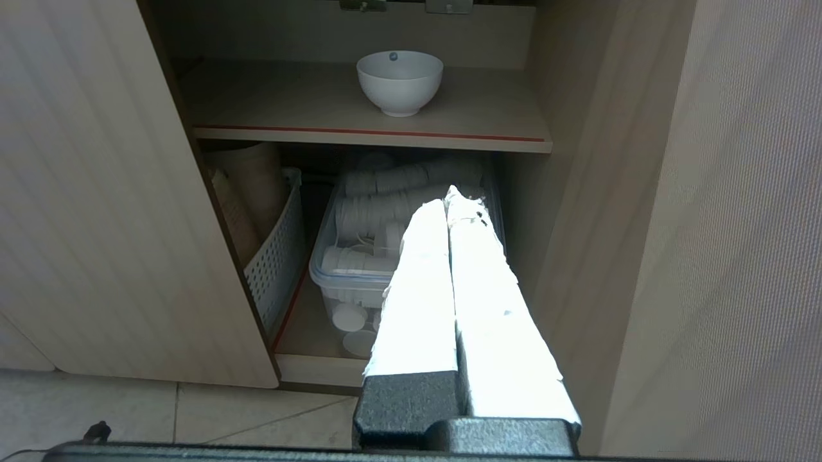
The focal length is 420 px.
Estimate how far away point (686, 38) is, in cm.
25.5
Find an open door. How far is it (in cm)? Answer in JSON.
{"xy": [738, 256], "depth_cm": 21.0}
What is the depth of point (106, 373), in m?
0.76
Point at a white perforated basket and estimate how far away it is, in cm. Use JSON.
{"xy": [273, 256], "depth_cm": 75.8}
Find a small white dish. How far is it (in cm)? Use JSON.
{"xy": [399, 81], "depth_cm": 51.6}
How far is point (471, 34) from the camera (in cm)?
70.3
